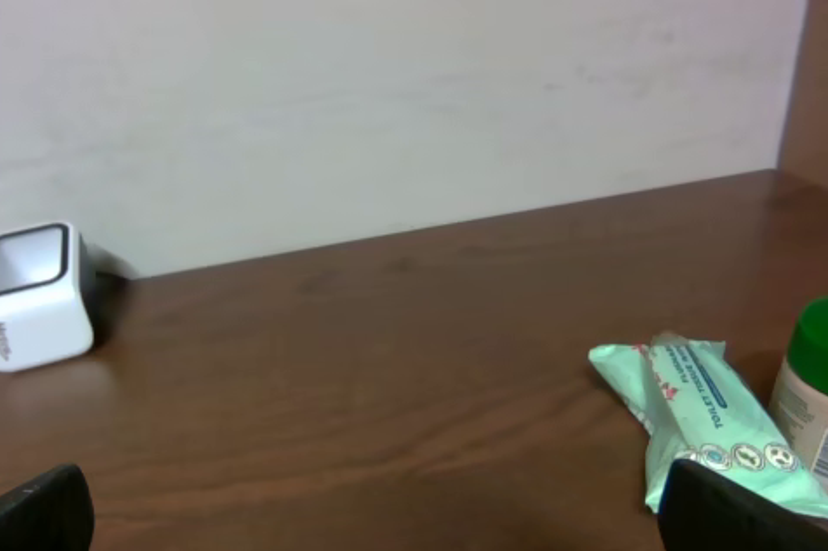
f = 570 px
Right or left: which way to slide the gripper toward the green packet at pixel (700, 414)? Compared with the jaws, the green packet at pixel (700, 414) is off to the right.
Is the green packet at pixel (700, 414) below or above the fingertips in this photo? The green packet at pixel (700, 414) appears above the fingertips in the photo.
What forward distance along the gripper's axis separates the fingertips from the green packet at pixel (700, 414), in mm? The gripper's remaining advance to be level with the green packet at pixel (700, 414) is 168mm.
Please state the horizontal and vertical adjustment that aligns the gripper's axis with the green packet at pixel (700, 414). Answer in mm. Aligning the claw with the green packet at pixel (700, 414) in the tool frame takes 168mm right and 96mm down.
